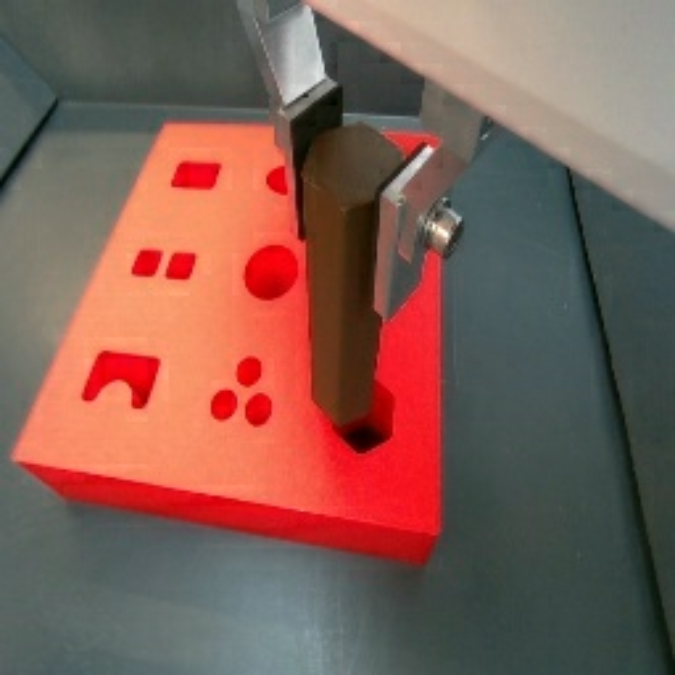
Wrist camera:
What depth does the camera see the surface at column 286, row 196 at?
(A) 30cm
(B) 43cm
Answer: (A)
What depth would a depth sensor at the camera report for the surface at column 367, row 275?
(A) 14cm
(B) 28cm
Answer: (A)
How far is the surface at column 367, row 275 to the surface at column 175, row 235?
(A) 20cm
(B) 53cm
(C) 32cm
Answer: (A)
